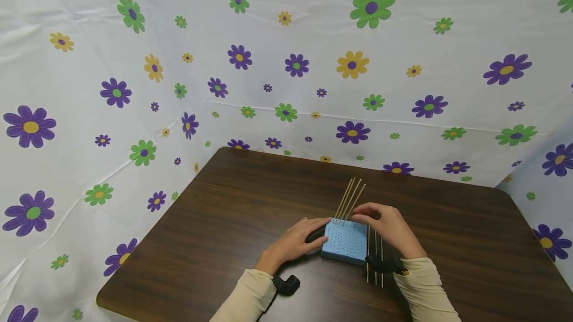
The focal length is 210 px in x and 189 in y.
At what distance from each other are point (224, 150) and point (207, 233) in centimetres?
39.4

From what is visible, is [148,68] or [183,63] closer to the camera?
[148,68]

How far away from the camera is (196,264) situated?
0.503m

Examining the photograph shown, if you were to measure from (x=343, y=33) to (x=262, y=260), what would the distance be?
0.572m

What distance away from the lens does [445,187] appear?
689mm

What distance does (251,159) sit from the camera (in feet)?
2.656

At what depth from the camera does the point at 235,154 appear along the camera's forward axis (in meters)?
0.833

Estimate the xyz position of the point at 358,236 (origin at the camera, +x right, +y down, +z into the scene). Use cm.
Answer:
(17.6, 20.5, 50.7)

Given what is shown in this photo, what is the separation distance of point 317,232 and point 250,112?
1.486 ft

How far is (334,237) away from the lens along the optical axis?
507 mm

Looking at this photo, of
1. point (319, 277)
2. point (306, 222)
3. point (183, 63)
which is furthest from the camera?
point (183, 63)

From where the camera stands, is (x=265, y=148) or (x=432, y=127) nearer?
(x=432, y=127)

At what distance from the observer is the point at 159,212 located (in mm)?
594

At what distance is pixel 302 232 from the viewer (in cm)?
49.3

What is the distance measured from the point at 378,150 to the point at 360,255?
360 millimetres

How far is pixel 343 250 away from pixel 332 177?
0.985ft

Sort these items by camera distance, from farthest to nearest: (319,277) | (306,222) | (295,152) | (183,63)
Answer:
(295,152), (183,63), (306,222), (319,277)

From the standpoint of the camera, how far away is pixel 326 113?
23.77 inches

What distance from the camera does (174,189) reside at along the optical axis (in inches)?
25.28

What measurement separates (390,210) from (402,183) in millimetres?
308

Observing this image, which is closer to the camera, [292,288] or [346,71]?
[292,288]

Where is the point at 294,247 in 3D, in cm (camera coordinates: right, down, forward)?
(1.8, 21.9, 47.5)

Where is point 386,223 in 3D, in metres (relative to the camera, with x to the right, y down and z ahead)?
(0.205, 0.142, 0.428)
